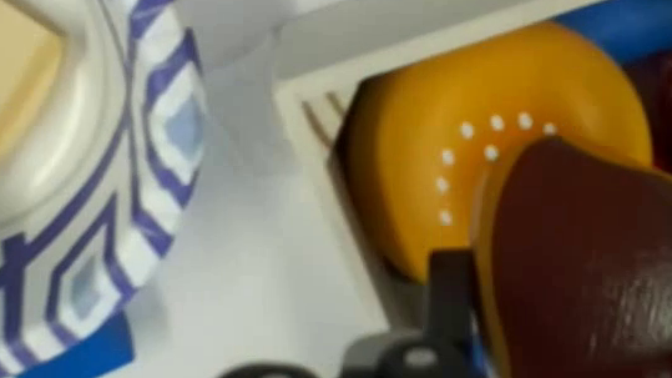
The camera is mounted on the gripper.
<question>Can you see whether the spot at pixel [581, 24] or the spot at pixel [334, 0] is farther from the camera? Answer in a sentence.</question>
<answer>The spot at pixel [334, 0] is further.</answer>
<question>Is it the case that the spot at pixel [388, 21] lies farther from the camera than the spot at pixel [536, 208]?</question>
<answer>yes</answer>
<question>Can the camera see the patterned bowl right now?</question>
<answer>yes</answer>
